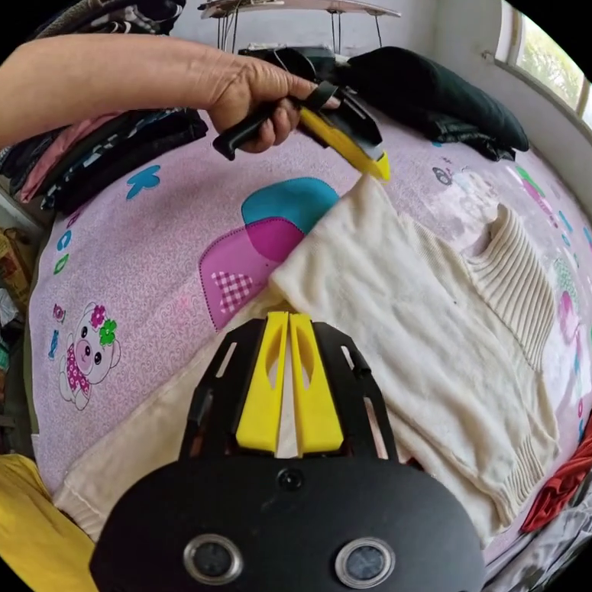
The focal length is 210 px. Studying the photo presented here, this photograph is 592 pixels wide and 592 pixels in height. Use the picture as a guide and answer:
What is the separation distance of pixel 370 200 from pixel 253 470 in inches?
9.95

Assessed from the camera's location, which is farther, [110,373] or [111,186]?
[111,186]

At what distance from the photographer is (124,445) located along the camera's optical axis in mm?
130

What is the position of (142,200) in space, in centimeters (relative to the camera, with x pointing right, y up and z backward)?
(-24.8, 16.2, -27.8)

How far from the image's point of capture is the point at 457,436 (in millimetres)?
146

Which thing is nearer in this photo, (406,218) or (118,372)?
(118,372)

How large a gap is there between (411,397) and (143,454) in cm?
25.3

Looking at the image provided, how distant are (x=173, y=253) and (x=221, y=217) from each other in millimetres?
76

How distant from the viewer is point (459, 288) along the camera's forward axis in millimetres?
218

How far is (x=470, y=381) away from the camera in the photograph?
16.9 cm

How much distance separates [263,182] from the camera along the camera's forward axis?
0.28 m

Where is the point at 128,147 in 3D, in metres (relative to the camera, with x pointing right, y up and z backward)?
(-0.308, 0.288, -0.272)

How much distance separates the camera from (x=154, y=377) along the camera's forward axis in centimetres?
17.0

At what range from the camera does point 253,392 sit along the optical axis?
70 millimetres

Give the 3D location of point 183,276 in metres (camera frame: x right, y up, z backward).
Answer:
(-0.124, 0.024, -0.218)

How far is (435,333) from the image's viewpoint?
0.19m

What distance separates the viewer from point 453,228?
26.3cm

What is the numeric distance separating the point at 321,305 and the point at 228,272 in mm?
108

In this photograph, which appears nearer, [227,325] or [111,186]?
[227,325]

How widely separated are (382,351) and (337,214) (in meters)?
0.14

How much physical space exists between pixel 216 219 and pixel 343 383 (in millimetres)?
251
